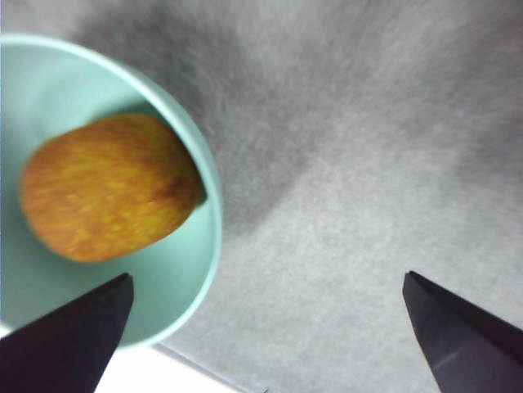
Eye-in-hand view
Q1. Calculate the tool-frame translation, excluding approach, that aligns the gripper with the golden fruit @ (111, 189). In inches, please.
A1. 2.3 inches left, then 1.0 inches up

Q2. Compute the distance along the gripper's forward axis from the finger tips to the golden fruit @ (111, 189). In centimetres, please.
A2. 2.4 centimetres

